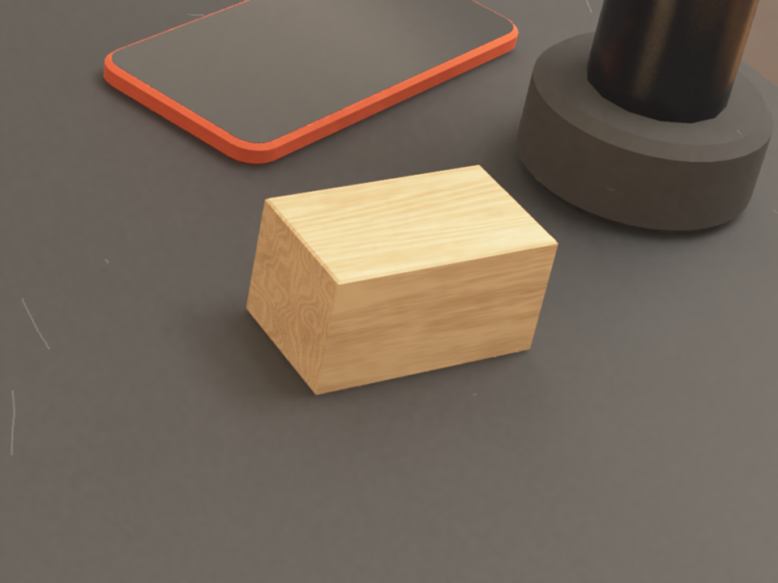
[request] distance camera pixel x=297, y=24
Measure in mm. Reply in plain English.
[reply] It's roughly 776 millimeters from the lens.
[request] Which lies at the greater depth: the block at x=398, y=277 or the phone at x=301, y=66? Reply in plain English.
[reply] the phone
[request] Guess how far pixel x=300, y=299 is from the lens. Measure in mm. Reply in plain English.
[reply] I'd say 609 millimeters.
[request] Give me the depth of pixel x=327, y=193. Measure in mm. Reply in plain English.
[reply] I'd say 625 millimeters.
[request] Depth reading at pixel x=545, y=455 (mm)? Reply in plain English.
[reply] About 607 millimeters from the camera.
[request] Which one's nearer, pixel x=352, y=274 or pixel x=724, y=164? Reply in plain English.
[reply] Pixel x=352, y=274 is the nearer one.
